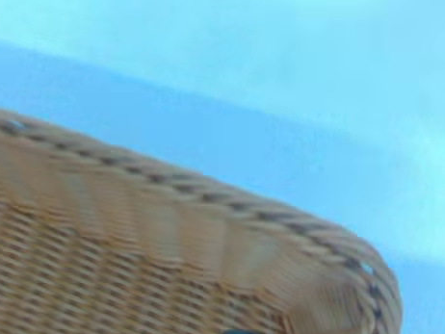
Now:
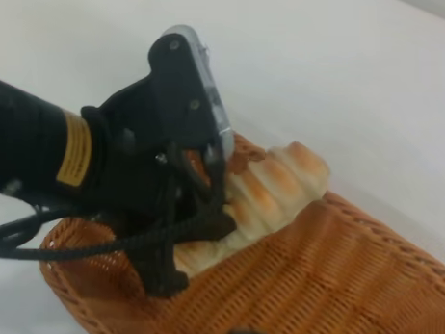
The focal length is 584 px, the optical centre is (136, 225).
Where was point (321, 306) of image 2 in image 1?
[172, 301]
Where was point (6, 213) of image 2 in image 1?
out of view
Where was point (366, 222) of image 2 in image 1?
[168, 179]
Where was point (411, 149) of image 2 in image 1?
[226, 7]
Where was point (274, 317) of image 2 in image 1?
out of view
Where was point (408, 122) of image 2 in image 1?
out of view
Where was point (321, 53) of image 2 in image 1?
out of view
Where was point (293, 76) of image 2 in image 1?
out of view
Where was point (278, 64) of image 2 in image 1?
out of view
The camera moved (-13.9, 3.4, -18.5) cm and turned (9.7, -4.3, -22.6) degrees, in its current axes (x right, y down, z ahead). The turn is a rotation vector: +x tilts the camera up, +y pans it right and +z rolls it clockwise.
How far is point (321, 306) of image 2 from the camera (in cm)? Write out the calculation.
In image 1: (172, 301)
Lens distortion: small
With the camera's turn undone = (172, 301) rotated by (-9.7, 4.3, 22.6) degrees = (164, 420)
Shift in x = 164 − 321 = -157 px
Pixels from centre = 164 − 136 = 28 px
Depth = (focal length × move right − pixels from centre × move ahead) / shift = (584 × (-13.9) − 28 × (-18.5)) / (-157) = (-8117.6 − (-518)) / (-157) = -7599.6 / (-157) = 48.4 cm
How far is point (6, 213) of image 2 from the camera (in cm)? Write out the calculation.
In image 1: out of view, so can't triangulate
Depth by eye ≈ 61.7 cm
